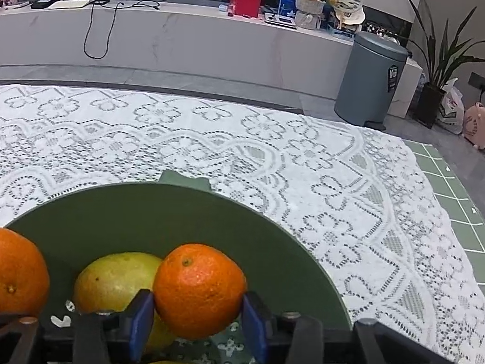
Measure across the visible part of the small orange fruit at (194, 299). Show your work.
True span ~ 4.0 cm
Endpoints: (182, 337), (212, 247)
Span in the image = sqrt((212 - 182)**2 + (337 - 247)**2) = 95 px
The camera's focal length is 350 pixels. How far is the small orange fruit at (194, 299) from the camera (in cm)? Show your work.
Depth = focal length * true span / span in the image = 350 * 4.0 / 95 = 14.7 cm
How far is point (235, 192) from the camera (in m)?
0.34
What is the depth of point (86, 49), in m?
1.53
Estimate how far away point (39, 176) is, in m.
0.33
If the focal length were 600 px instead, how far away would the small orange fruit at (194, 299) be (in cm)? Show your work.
Depth = focal length * true span / span in the image = 600 * 4.0 / 95 = 25.3 cm
